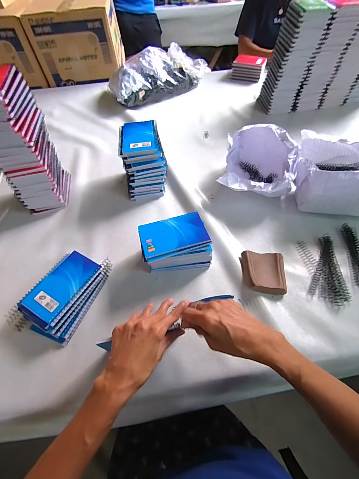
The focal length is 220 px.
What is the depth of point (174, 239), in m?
0.45
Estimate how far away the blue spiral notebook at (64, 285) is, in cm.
42.8
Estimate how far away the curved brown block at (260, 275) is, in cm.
46.3
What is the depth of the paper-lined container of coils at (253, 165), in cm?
58.6
